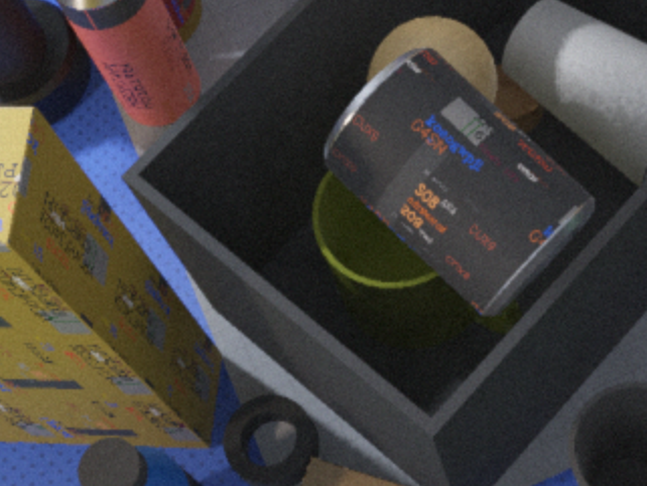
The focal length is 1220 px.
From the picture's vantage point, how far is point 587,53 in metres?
0.681

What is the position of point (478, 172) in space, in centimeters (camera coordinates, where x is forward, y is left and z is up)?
(53.4, -6.8, 3.1)

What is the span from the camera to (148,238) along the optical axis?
77.6 cm

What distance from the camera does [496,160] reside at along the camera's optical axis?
0.536 meters

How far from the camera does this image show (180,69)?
30.43 inches

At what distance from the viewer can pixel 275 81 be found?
636 millimetres

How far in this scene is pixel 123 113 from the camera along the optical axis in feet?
2.682

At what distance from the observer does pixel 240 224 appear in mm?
697

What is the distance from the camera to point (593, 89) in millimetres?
675

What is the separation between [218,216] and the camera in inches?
26.52
